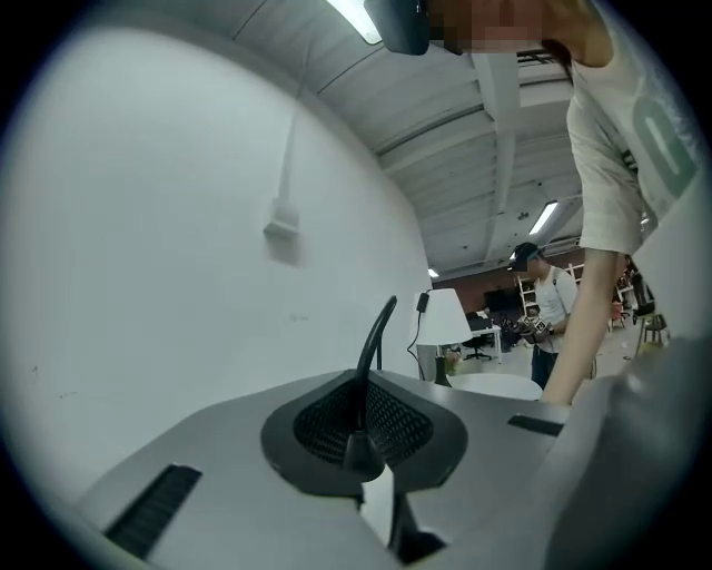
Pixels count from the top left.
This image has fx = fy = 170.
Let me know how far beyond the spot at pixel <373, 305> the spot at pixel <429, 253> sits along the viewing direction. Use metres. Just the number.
3.18

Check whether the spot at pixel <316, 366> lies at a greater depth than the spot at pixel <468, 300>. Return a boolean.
False

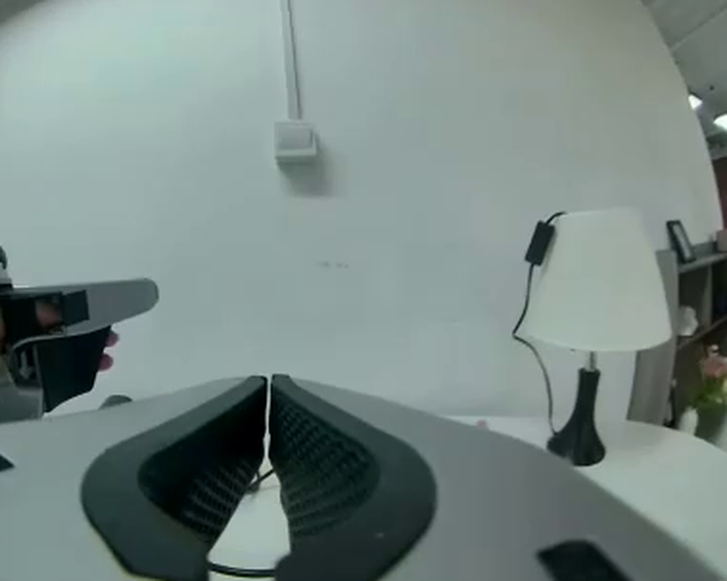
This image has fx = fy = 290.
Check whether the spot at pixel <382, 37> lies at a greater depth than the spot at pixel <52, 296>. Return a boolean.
True

